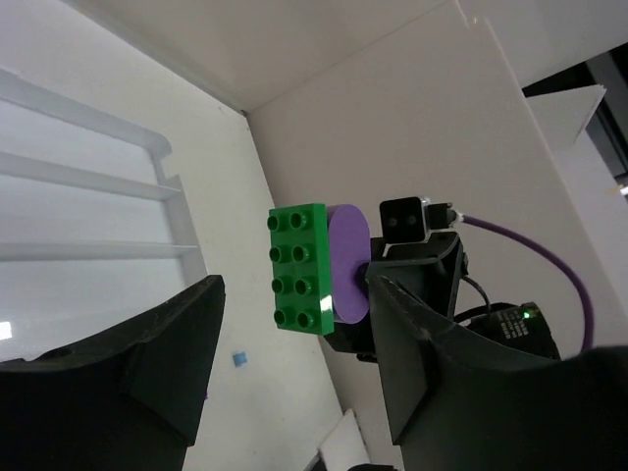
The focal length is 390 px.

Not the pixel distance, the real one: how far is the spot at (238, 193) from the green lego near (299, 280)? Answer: approx. 567 mm
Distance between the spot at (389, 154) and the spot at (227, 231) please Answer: approx. 384 mm
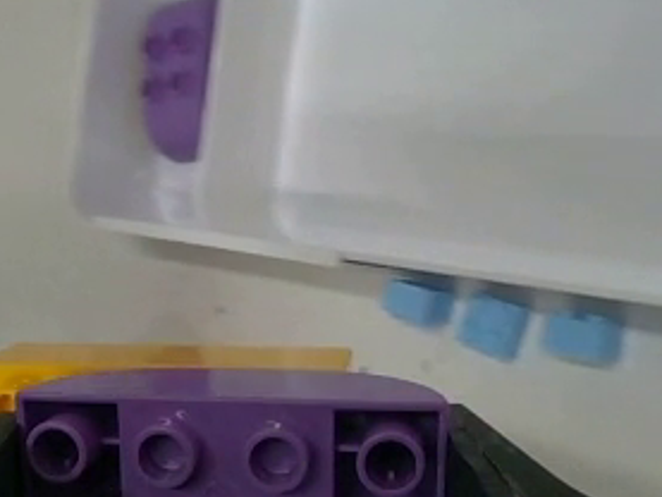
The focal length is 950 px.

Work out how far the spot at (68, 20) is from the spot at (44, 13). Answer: approx. 22 mm
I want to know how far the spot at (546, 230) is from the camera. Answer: approx. 267 mm
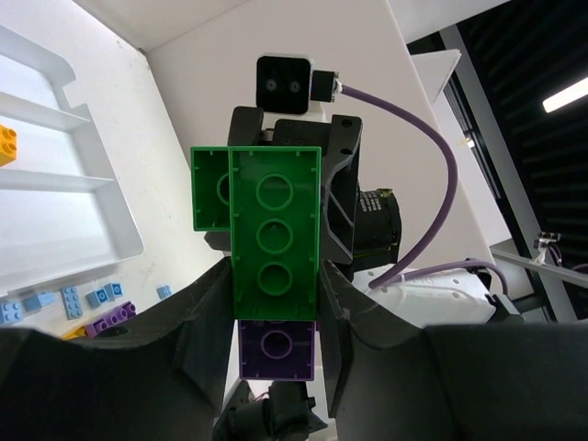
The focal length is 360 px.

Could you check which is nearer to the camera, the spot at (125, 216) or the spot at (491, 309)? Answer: the spot at (491, 309)
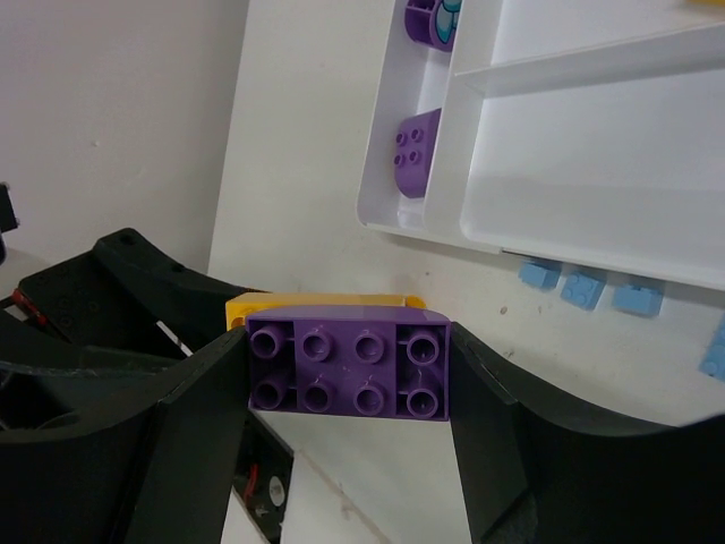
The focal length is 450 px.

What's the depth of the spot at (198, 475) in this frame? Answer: approx. 97 mm
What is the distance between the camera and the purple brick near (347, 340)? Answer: approx. 132 mm
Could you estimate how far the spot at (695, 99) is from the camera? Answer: approx. 203 mm
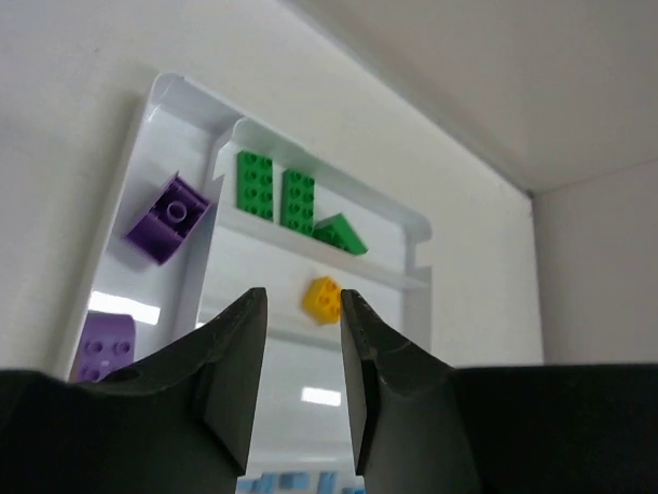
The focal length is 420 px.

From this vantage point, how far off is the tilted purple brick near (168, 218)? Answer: approx. 279 mm
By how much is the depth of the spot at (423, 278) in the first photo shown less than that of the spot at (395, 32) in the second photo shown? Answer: 42 mm
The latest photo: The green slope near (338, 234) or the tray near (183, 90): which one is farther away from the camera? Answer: the green slope
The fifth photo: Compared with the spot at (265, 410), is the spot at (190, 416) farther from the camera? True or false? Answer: false
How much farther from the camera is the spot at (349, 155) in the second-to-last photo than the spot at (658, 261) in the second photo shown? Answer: 174 mm
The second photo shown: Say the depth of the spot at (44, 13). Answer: approx. 442 mm
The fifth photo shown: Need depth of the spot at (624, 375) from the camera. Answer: approx. 34 mm
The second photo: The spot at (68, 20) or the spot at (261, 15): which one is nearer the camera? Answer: the spot at (261, 15)
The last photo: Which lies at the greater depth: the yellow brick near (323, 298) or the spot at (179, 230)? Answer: the yellow brick near (323, 298)
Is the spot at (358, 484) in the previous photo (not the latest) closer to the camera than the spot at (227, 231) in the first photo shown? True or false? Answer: true
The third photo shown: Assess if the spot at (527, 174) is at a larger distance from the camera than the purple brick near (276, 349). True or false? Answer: true
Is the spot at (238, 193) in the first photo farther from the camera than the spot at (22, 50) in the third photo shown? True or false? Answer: true
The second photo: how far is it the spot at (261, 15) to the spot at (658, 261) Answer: approx. 151 mm
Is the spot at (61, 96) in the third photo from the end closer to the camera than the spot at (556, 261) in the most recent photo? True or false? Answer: true
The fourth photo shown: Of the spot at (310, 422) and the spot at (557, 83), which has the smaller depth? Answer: the spot at (557, 83)
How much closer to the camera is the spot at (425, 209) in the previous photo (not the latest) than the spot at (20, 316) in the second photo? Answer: 154 mm
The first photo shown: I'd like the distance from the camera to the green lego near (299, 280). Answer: approx. 183 mm
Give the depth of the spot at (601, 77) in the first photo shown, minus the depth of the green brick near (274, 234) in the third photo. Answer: 3079 mm
